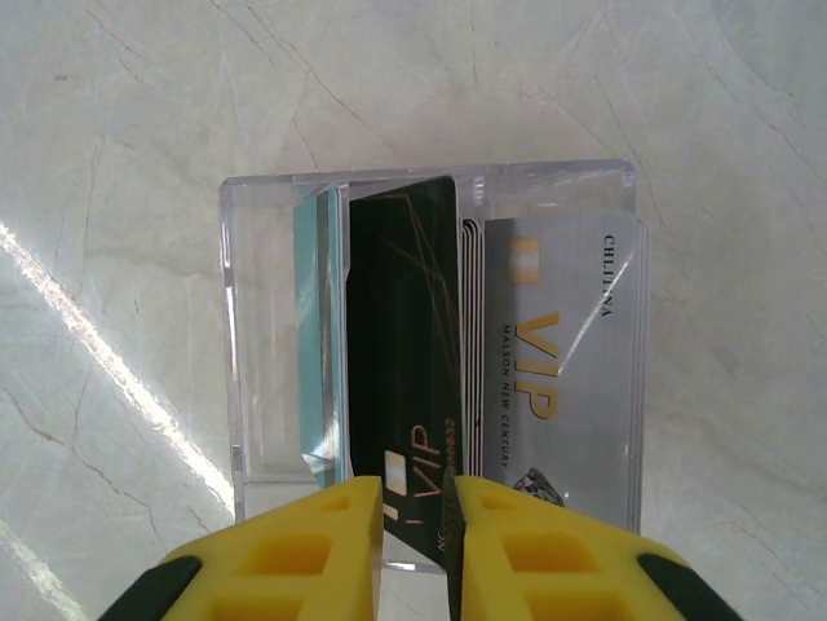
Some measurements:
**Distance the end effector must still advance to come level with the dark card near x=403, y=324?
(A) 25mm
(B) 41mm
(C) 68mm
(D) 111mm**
B

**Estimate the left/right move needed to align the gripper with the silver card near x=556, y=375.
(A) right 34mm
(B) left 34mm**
A

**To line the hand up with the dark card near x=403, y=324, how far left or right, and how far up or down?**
left 3mm, up 16mm

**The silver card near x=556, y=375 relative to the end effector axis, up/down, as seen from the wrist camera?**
up 6mm

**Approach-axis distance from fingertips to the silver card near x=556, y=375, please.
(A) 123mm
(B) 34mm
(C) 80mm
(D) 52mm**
B

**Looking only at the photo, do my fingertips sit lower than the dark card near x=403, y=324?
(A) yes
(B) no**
A

